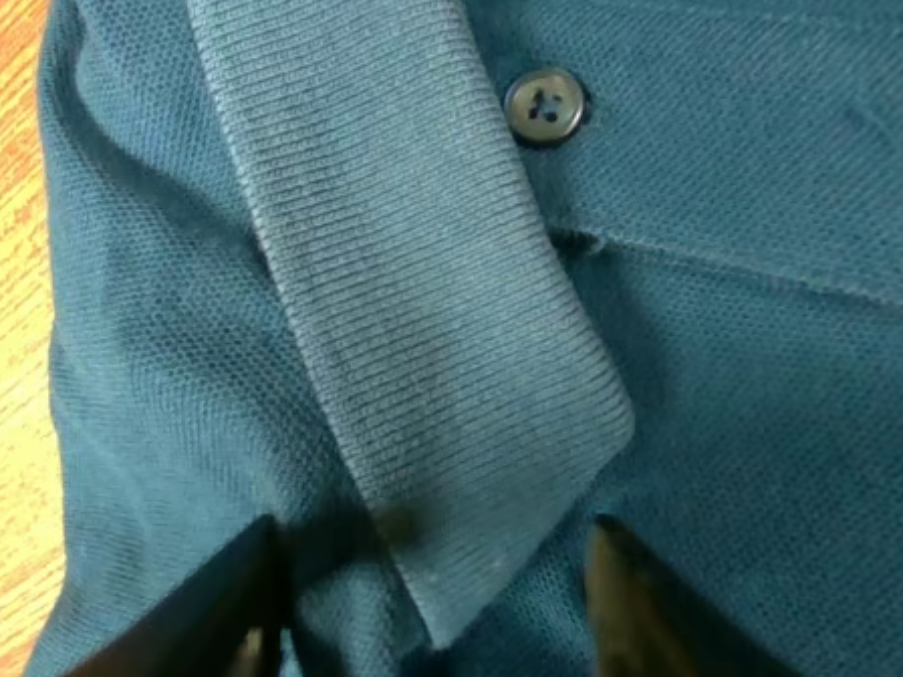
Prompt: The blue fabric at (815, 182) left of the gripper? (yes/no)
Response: No.

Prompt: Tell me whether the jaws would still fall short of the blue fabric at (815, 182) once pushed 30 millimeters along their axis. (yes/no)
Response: No.

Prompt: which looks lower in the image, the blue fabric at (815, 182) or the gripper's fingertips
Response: The gripper's fingertips.

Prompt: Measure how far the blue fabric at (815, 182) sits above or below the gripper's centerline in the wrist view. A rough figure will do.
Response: Up by 50 millimeters.

